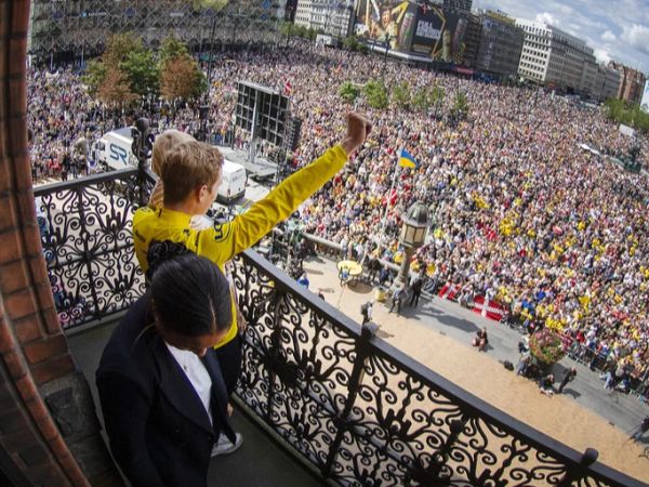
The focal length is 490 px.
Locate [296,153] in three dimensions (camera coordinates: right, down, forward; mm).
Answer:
(-1488, -4972, 26842)

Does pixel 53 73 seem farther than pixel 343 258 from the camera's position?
Yes

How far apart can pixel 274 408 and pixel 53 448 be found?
2.13 meters

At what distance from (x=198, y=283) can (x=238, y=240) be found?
2.09ft

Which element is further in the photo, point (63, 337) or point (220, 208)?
point (220, 208)

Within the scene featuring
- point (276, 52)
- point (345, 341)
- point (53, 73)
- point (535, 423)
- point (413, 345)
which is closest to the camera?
point (345, 341)

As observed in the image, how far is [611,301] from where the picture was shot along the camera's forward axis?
58.0 ft

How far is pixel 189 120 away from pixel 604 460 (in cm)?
2795

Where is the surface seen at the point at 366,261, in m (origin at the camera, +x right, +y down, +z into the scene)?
(1.48, 0.63, 17.06)

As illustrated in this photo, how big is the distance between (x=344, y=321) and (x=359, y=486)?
4.51 ft

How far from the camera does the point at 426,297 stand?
16.7m

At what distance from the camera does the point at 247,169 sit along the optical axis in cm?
2546

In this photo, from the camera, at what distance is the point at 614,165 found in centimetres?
4541

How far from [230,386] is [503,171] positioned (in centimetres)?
2800

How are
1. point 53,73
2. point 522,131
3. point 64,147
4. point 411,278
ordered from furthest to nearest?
point 522,131, point 53,73, point 64,147, point 411,278

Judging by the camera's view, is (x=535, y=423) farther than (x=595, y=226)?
No

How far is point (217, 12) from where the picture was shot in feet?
192

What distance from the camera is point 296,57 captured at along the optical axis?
63.5 meters

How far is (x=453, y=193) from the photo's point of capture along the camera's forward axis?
23.9 m

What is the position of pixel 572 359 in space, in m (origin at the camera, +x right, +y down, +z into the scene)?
(7.94, 3.71, 15.15)

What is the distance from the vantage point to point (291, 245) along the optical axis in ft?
54.9

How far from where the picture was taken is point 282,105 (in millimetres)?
19559

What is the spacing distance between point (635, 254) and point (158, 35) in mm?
49422
